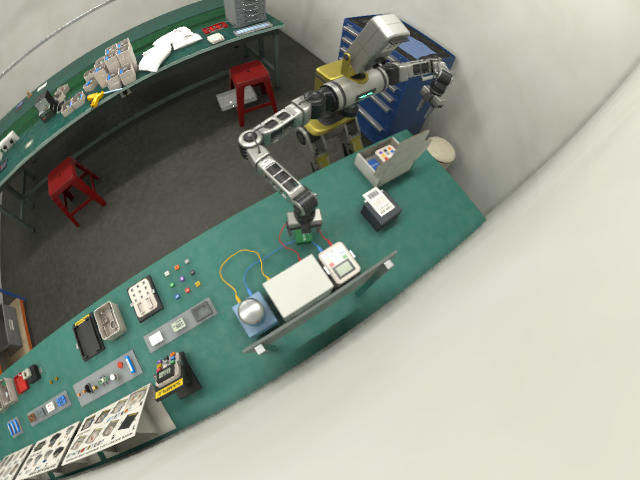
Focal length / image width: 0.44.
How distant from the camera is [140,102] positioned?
2398 millimetres

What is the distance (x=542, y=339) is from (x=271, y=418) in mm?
300

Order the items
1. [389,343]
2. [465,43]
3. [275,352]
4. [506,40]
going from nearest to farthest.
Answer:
[389,343] < [275,352] < [506,40] < [465,43]

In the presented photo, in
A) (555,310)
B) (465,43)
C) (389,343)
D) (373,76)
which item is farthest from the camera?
(465,43)

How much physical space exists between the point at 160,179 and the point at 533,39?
9.182 feet

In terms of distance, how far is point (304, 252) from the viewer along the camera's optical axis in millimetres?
1063

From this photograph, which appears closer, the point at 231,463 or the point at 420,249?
the point at 231,463

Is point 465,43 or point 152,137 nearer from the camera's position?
point 465,43

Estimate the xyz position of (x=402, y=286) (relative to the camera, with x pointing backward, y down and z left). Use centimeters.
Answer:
(-104.0, 17.9, -31.7)

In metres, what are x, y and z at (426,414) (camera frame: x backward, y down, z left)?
(-0.097, 0.074, -0.045)

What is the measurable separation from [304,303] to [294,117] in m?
0.627

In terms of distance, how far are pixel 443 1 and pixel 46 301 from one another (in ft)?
12.422

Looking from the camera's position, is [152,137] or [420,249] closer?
[420,249]

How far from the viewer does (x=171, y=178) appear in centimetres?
205.6

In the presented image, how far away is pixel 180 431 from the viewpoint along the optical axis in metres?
0.790

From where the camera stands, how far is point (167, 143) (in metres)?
2.190

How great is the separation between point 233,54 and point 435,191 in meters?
2.970

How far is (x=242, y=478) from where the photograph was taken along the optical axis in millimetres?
129

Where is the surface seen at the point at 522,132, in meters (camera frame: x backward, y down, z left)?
(-1.382, -0.686, -1.293)

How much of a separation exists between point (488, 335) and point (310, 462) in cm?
11.5

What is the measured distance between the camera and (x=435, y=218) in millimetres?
1165

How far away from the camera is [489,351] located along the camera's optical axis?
0.109 m

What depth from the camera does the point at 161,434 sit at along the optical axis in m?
0.749
